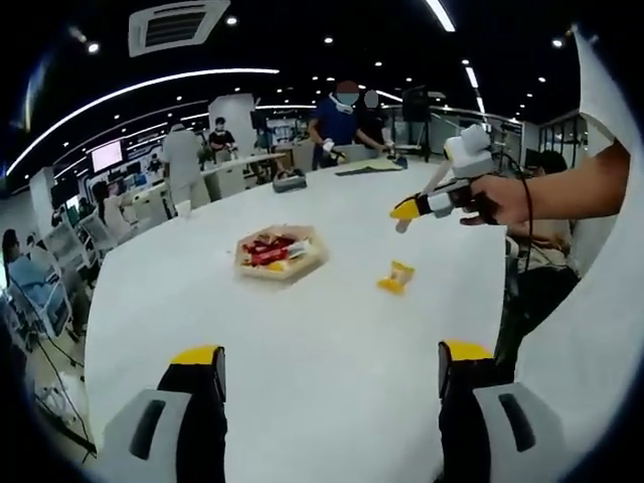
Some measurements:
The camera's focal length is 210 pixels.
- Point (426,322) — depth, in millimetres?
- It's roughly 293 mm from the lens.
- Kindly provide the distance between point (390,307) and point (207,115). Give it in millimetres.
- About 6617 mm.
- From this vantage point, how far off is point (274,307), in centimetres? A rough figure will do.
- 35 cm or so.
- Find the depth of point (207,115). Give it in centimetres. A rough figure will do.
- Roughly 446 cm.
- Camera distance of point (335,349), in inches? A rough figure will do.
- The depth is 11 in.
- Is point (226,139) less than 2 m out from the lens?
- Nope.
